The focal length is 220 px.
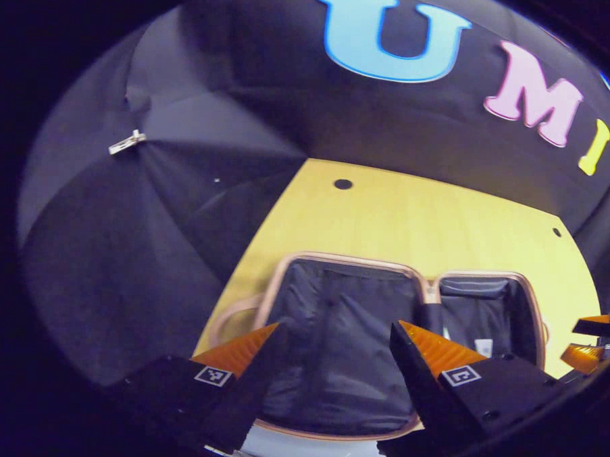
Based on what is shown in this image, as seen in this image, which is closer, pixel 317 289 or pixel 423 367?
pixel 423 367

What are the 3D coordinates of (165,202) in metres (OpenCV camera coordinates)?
(-0.363, -0.073, 0.472)

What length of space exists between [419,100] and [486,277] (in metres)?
0.441

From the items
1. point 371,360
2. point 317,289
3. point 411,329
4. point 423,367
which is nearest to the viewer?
point 423,367

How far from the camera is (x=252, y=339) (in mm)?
105

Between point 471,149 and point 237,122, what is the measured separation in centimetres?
63.2

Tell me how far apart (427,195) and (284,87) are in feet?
1.623

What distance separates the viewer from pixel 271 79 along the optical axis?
38.6 centimetres

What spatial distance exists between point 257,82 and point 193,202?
390 mm

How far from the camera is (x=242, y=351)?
0.299 ft

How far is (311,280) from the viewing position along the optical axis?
328mm

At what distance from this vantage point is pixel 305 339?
264 millimetres

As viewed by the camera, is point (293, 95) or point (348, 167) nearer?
point (293, 95)

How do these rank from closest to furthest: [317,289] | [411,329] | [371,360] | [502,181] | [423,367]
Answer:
[423,367]
[411,329]
[371,360]
[317,289]
[502,181]

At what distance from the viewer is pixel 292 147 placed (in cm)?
58.5

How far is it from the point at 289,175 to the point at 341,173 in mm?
168

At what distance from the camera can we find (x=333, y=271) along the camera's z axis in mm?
335

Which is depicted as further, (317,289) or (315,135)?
(315,135)

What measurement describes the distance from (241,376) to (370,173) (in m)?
0.633

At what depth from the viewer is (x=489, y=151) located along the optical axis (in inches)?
15.30

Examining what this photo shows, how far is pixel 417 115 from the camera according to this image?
15.46 inches

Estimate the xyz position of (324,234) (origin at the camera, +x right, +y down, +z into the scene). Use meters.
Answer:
(0.042, 0.015, 0.465)

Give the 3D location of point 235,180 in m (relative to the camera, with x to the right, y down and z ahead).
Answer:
(-0.211, -0.160, 0.609)
